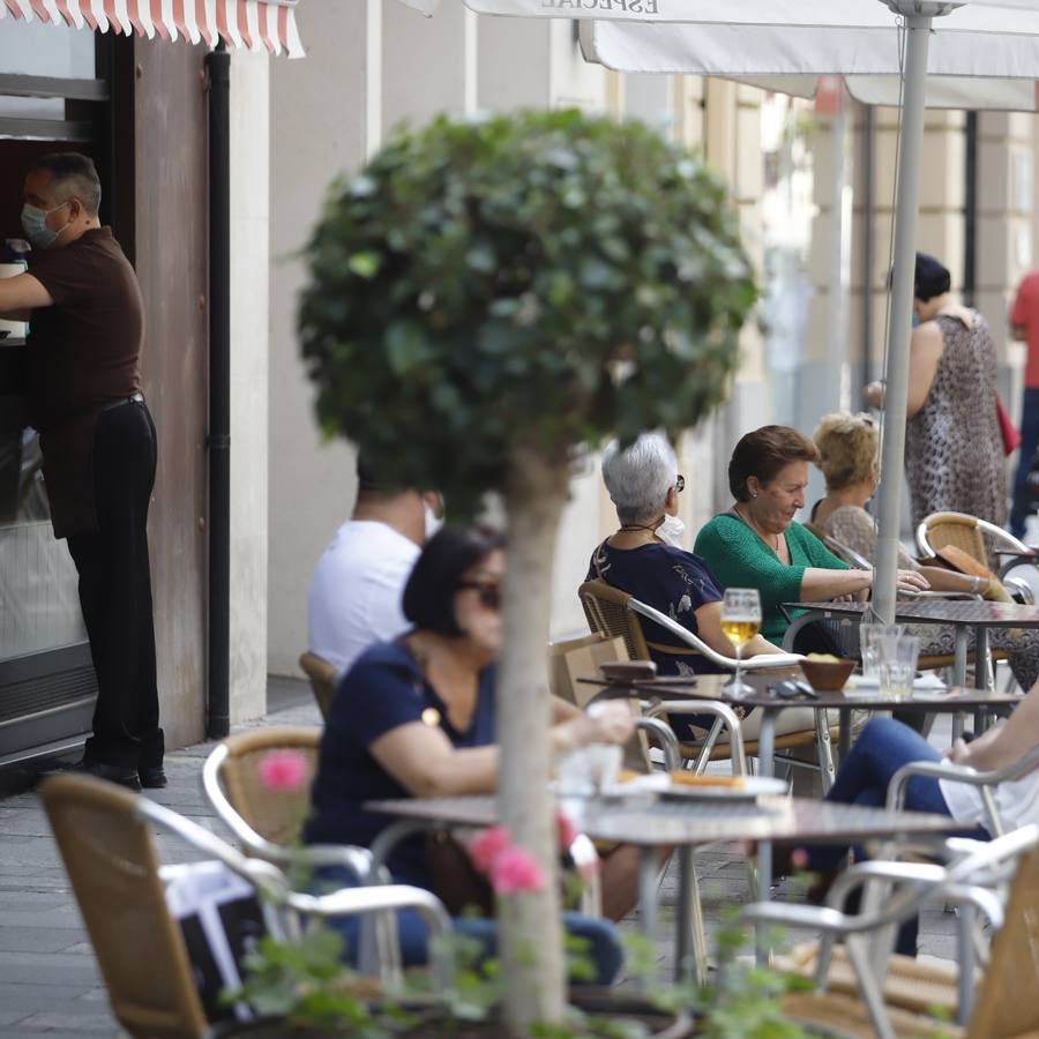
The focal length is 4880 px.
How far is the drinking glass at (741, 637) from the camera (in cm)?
1168.0
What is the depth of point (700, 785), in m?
8.19
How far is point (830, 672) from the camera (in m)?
11.02
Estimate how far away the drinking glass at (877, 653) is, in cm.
1112.5
